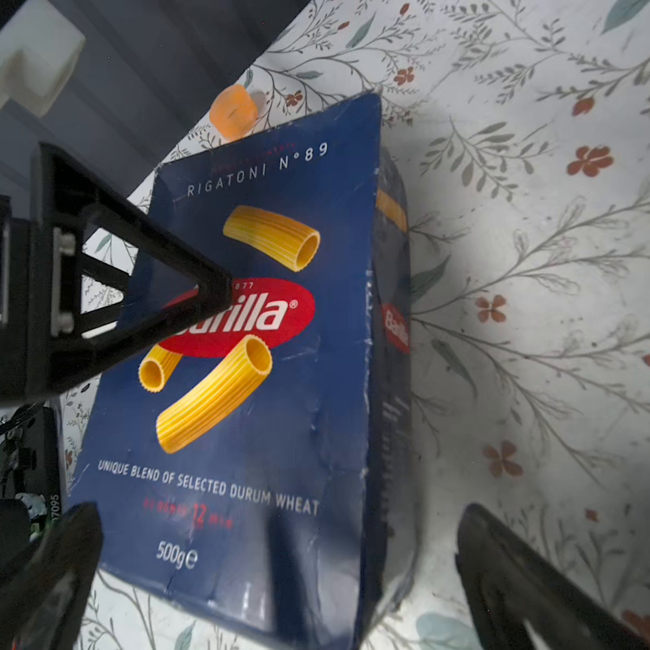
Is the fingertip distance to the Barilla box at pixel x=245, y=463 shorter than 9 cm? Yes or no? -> Yes.
